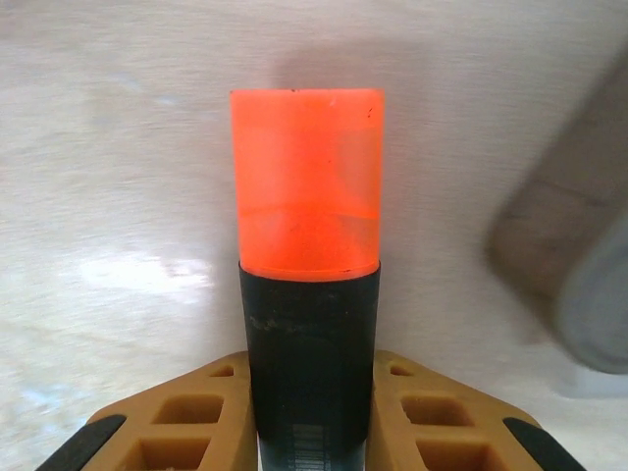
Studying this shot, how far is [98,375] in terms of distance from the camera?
4.00 inches

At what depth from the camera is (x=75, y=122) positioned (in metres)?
0.081

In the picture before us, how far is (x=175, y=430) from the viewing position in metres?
0.060

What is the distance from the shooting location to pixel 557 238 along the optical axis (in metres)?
0.067

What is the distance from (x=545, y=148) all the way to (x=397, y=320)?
0.156 ft

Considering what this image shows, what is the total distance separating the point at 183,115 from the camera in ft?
0.260

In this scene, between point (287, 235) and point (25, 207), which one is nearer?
point (287, 235)

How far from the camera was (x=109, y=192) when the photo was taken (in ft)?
0.281

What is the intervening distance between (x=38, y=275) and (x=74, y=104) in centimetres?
4.3

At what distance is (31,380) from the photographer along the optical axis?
104mm

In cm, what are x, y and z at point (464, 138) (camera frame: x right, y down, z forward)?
(3.1, -1.9, 7.7)

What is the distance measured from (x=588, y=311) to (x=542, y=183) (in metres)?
0.027

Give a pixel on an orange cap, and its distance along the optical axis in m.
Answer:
[307,186], 0.062 m

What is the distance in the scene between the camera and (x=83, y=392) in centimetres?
10.4

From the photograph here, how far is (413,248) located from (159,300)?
0.201 feet

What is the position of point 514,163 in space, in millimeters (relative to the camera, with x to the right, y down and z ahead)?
(41, -14, 78)

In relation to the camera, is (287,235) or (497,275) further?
(497,275)
